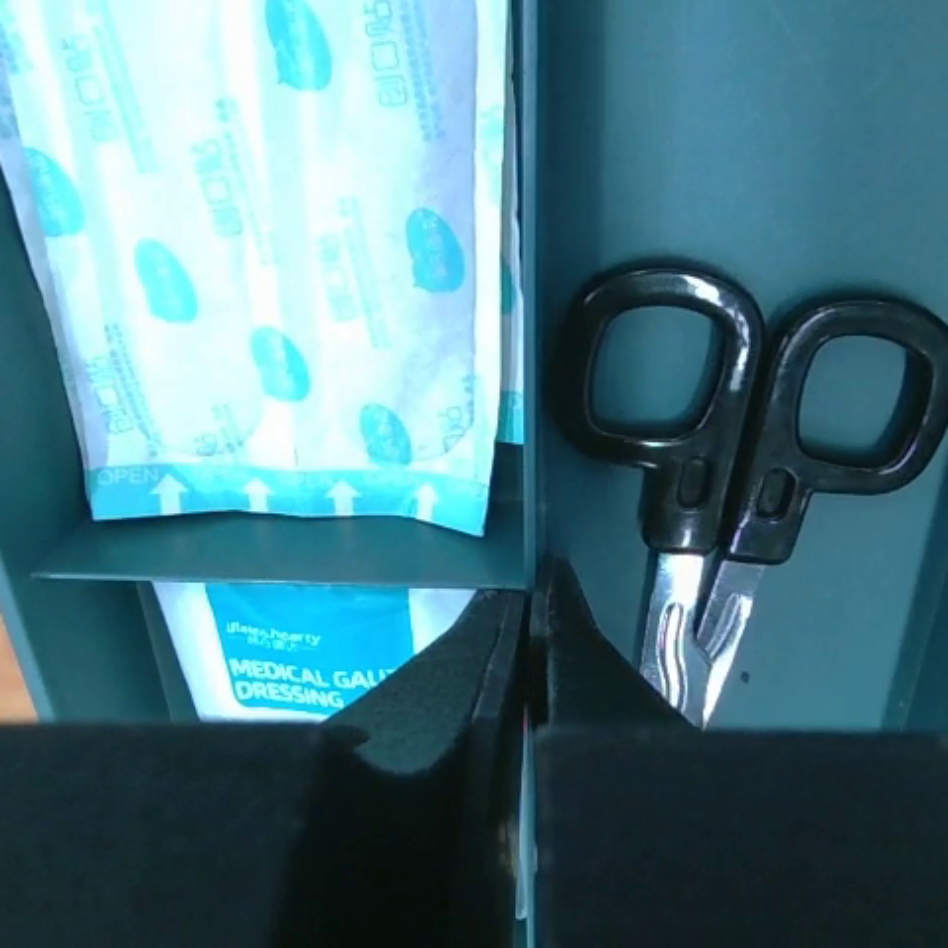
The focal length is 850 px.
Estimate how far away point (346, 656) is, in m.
0.15
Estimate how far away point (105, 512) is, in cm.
13.2
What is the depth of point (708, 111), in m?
0.12
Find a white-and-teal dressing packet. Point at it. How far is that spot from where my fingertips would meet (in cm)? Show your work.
Where the fingertips would meet: at (534, 581), depth ~ 14.9 cm
White-and-teal dressing packet: at (253, 143), depth ~ 11.2 cm
Forward = object depth - fingertip depth = 11.2 - 14.9 = -3.7 cm
Right of the fingertips ~ -3.6 cm
Down from the fingertips ~ -6.3 cm
Total distance = sqrt(forward**2 + right**2 + down**2) = sqrt((-3.7)**2 + (-3.6)**2 + (-6.3)**2) = 8.1 cm
